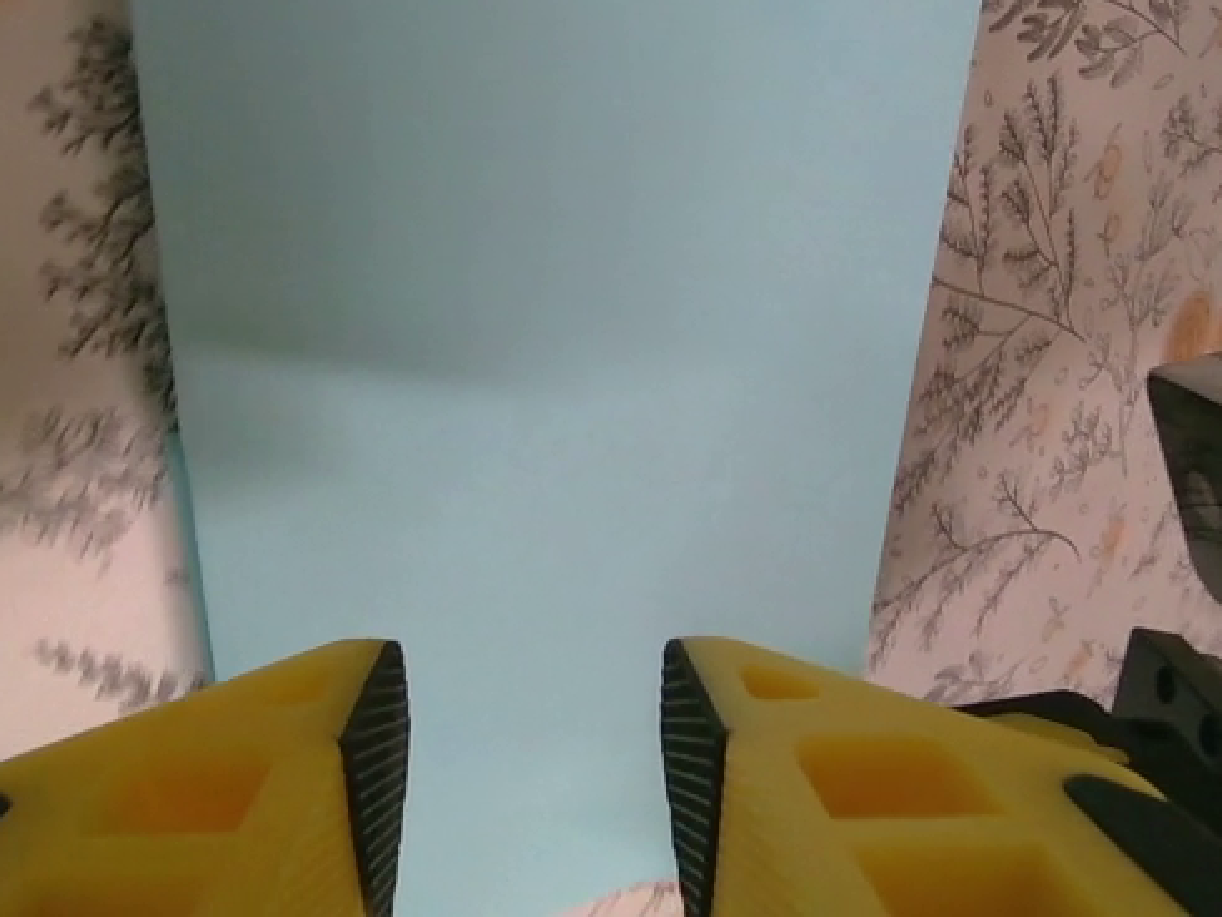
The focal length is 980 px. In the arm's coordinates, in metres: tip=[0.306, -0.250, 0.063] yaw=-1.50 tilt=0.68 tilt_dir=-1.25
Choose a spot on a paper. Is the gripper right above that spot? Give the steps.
Paper: pixel (554, 33)
Going straight down, the gripper lands at: (329, 517)
Gap right in the picture ~ 0.030 m
Gap up in the picture ~ 0.059 m
Picture right, in the arm's axes = (cos(yaw), sin(yaw)) = (cos(-1.50), sin(-1.50)) = (0.071, -0.997)
Picture up, in the arm's axes = (-sin(yaw), cos(yaw)) = (0.997, 0.071)
Move = gap right * picture right + gap up * picture up = 0.030 * (0.071, -0.997) + 0.059 * (0.997, 0.071) = (0.061, -0.026) m
New position = tip + move = (0.306, -0.250) + (0.061, -0.026) = (0.367, -0.276) m
Length of the move = sqrt(0.061**2 + (-0.026)**2) = 0.066 m
Lined up (within 0.02 m)? 0.066 >= 0.02, so no
